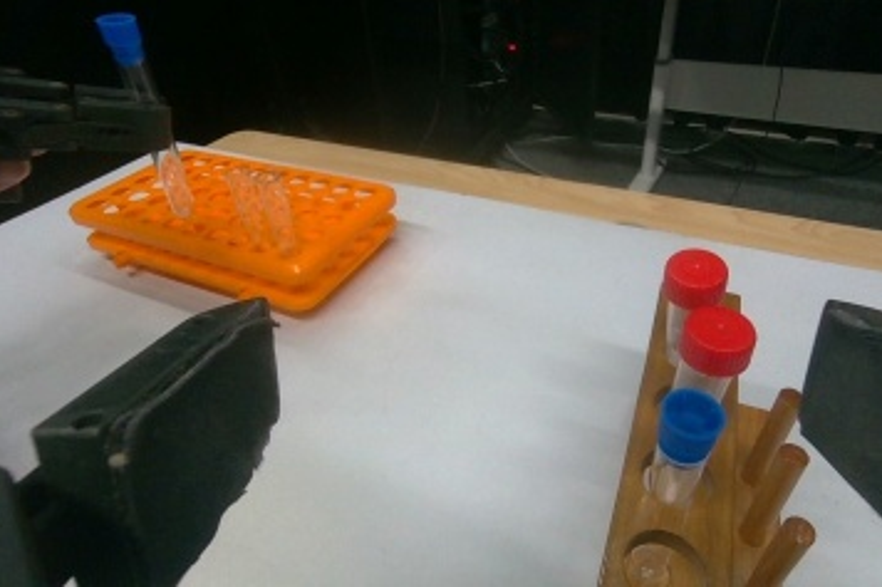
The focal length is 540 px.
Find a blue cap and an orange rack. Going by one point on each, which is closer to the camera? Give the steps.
Blue cap: at (692, 422), depth ≈ 14.5 cm
Orange rack: at (204, 248), depth ≈ 37.4 cm
Comparison: 14.5 < 37.4
Closer: blue cap
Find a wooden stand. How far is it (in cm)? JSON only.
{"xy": [714, 558], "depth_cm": 15.2}
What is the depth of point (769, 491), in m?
0.20
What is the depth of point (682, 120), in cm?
208.9
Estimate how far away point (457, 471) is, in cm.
27.5
